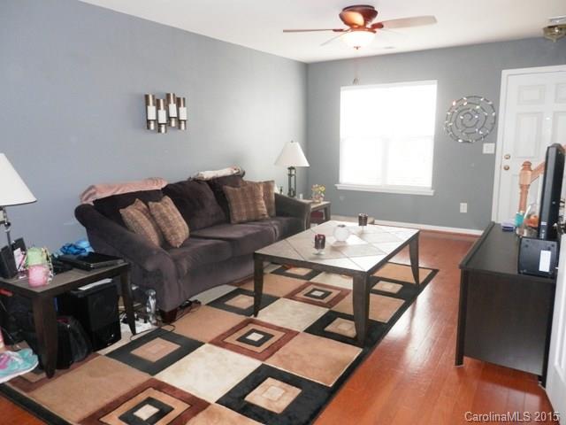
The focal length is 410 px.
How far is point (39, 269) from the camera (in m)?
2.363
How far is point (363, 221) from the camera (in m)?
3.632
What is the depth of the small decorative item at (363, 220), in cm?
367.5
